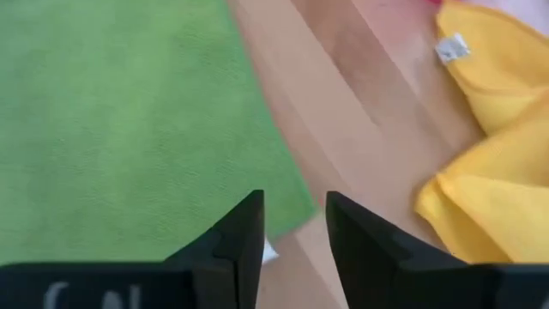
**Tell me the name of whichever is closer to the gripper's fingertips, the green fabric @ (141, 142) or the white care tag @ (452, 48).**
the green fabric

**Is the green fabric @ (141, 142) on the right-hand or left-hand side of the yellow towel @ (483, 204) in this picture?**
left

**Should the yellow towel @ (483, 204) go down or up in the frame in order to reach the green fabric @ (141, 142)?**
up

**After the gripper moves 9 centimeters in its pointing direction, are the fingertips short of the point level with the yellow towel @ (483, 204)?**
no

